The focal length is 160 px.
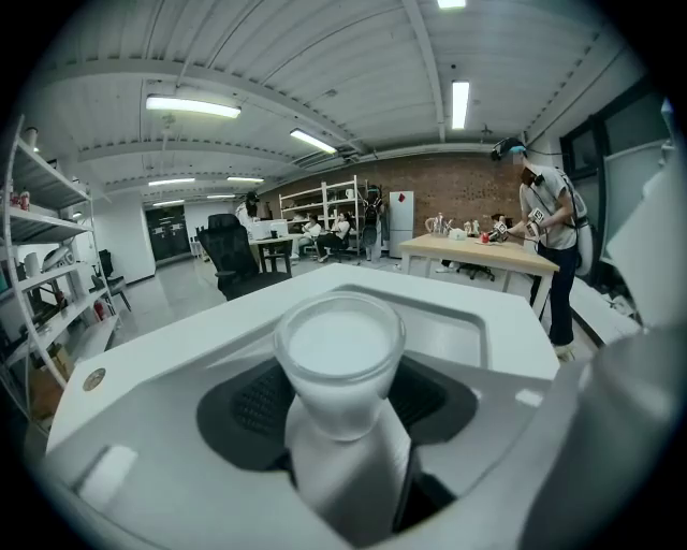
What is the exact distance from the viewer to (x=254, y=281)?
4.378 ft

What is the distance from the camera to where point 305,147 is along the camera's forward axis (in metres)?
3.24

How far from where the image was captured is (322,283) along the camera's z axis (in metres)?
0.40

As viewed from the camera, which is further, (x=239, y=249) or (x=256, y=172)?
(x=256, y=172)

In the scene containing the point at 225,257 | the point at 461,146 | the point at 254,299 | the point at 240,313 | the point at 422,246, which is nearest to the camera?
the point at 240,313

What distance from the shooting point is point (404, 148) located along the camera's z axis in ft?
9.24

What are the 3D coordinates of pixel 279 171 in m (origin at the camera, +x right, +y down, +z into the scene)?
(-2.074, -3.335, 4.555)

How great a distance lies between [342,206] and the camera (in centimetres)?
414.1

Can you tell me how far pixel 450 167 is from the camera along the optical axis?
273.0 centimetres

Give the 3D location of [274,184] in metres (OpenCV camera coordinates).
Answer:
(-2.467, -3.199, 5.095)

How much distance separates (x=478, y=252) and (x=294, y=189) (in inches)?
221.95

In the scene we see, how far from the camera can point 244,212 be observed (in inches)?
86.06

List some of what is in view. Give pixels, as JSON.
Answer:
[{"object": "cup", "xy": [340, 349]}]

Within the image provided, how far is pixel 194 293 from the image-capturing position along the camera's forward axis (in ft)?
7.42

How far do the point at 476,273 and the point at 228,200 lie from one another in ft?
25.69

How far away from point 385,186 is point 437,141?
1597mm

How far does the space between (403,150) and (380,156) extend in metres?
0.53

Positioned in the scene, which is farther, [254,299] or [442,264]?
[442,264]
